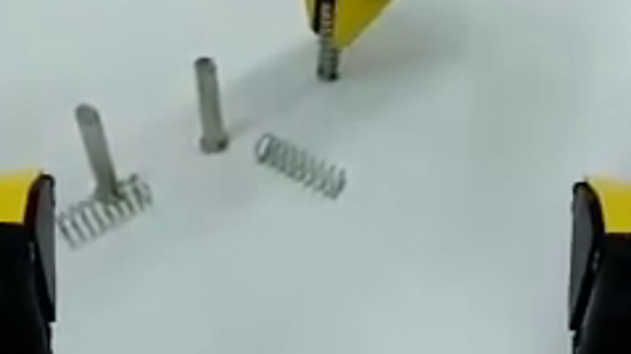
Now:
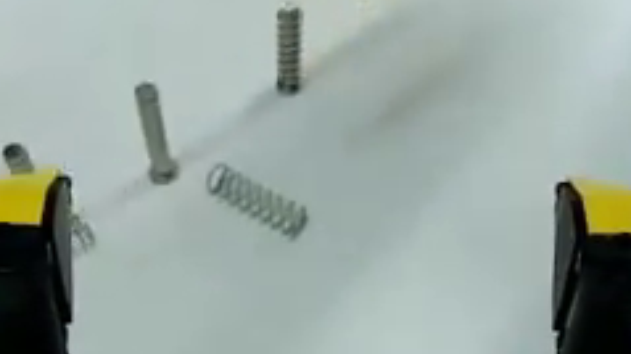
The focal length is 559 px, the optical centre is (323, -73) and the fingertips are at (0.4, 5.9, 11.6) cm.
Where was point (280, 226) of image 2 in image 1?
[322, 188]
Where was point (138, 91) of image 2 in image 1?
[197, 64]
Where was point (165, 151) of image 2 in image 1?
[218, 122]
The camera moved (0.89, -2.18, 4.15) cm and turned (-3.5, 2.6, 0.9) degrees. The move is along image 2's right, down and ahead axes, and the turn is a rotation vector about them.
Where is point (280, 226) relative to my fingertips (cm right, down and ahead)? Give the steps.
Same point in image 1: (322, 188)
Lens distortion: too large to triangulate
Depth by eye ~ 23.8 cm
Right of the camera ~ -2.0 cm
Down from the camera ~ 14.2 cm
Offset = (right, down, depth) - fingertips = (-2.0, 14.2, 23.8) - (0.4, 5.9, 11.6) = (-2.4, 8.3, 12.2) cm
Would the fingertips close on that exact spot? no
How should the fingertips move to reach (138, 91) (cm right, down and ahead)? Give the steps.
Same point in image 1: (197, 64)
Lens distortion: too large to triangulate
Depth by eye ~ 24.1 cm
Right of the camera ~ -8.5 cm
Down from the camera ~ 7.6 cm
Offset = (right, down, depth) - fingertips = (-8.5, 7.6, 24.1) - (0.4, 5.9, 11.6) = (-8.9, 1.7, 12.5) cm
Would the fingertips close on that exact spot? no
